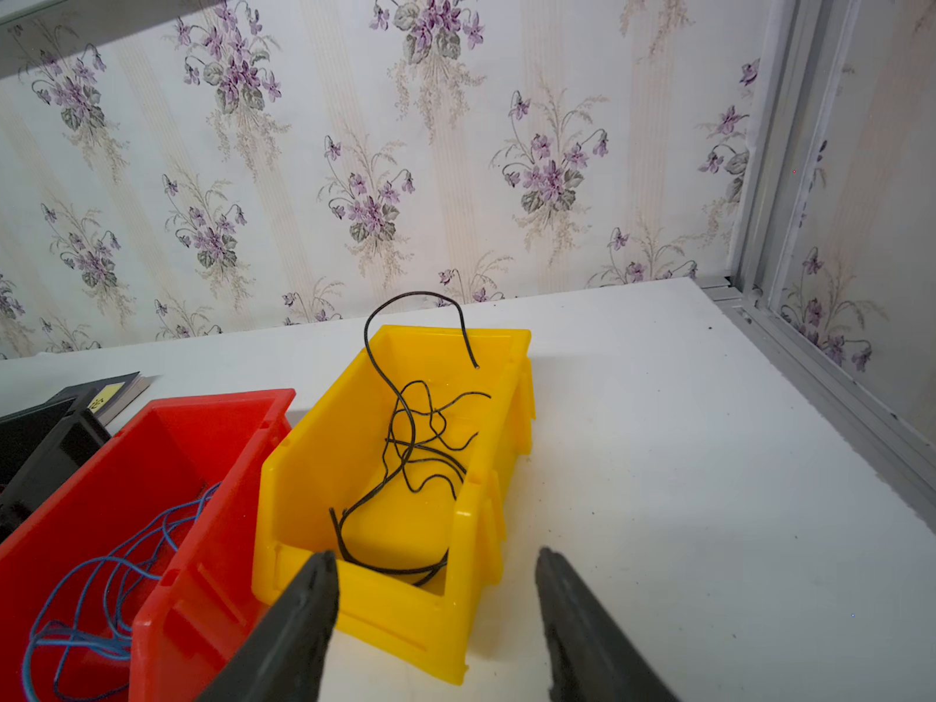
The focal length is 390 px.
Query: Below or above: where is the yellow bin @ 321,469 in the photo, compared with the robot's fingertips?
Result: Above.
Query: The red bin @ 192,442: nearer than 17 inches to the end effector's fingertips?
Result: Yep.
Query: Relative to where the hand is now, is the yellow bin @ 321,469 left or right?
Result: left
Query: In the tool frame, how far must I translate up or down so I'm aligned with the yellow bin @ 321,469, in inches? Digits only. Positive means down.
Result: 3.1
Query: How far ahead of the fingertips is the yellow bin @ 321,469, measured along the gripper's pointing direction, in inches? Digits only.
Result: 4.7
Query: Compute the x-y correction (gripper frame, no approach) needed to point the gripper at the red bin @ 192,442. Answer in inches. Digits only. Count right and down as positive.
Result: -7.0, 4.0
